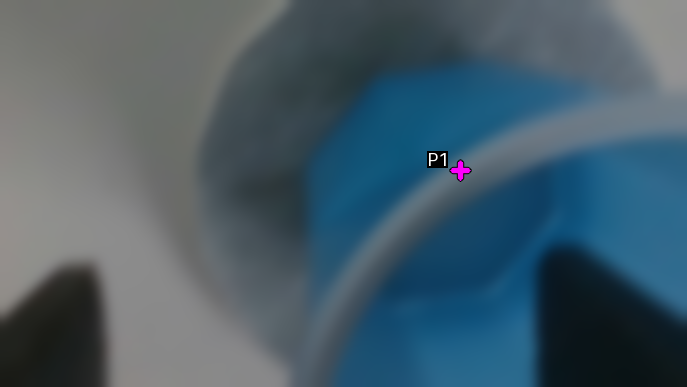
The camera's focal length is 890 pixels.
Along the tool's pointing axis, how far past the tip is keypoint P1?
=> around 0.043 m
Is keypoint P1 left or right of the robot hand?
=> right
